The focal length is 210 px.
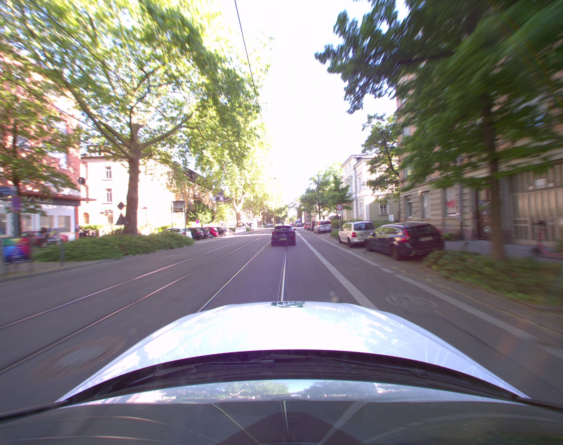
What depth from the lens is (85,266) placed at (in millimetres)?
8779

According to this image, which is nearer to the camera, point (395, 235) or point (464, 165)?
point (464, 165)

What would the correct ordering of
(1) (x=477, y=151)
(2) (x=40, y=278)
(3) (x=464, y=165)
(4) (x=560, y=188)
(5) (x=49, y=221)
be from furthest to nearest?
(5) (x=49, y=221)
(4) (x=560, y=188)
(2) (x=40, y=278)
(3) (x=464, y=165)
(1) (x=477, y=151)

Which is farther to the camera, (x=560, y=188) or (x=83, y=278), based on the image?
(x=560, y=188)

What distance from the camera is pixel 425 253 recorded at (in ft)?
26.1

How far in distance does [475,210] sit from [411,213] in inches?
280

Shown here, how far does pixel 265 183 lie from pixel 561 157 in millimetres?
39790

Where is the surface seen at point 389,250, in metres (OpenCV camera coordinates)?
(4.52, 1.24, 9.15)

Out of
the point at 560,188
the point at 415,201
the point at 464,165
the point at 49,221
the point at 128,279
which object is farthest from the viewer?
the point at 49,221

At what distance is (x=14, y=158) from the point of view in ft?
45.4

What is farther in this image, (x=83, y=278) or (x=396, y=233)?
(x=396, y=233)

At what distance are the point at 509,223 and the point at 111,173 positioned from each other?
46.1 meters

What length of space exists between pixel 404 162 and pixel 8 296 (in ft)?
38.0

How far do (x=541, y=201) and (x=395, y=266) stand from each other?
7.68 metres

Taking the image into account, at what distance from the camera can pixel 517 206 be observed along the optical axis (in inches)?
399

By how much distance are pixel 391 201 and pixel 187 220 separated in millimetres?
40781

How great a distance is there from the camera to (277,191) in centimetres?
7408

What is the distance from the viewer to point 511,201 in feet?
34.1

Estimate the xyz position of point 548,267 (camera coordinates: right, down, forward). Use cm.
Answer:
(585, 101, 469)

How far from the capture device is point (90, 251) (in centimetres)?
1010

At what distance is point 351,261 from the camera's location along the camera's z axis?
8534 mm

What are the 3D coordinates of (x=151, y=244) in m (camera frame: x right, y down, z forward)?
(-8.58, 1.45, 13.49)

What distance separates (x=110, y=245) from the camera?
10.9 metres
